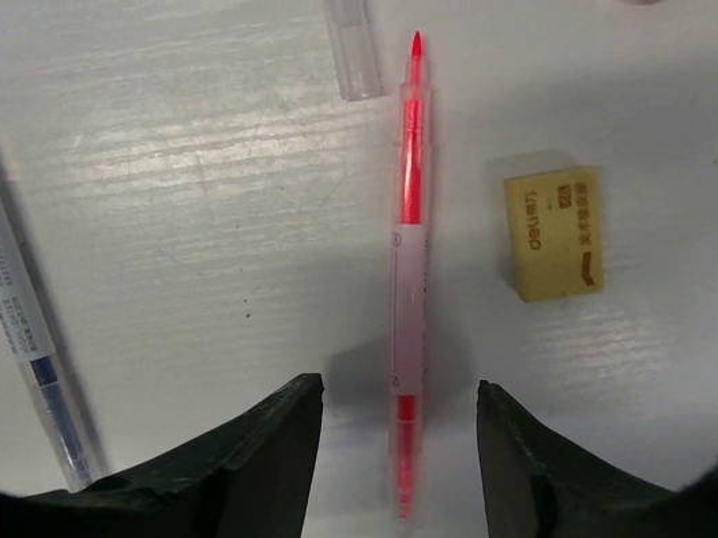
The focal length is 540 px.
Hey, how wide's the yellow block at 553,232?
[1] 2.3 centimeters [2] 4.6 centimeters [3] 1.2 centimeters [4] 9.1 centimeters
1
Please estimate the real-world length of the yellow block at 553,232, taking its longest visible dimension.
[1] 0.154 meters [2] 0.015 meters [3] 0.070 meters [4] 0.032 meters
4
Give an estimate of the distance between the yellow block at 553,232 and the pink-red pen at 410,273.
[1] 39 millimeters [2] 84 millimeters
1
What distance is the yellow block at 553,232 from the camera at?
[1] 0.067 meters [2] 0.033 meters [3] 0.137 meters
3
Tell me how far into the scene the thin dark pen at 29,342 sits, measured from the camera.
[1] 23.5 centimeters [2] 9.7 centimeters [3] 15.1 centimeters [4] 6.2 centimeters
3
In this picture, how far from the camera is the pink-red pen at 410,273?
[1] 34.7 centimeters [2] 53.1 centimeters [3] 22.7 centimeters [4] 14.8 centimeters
4
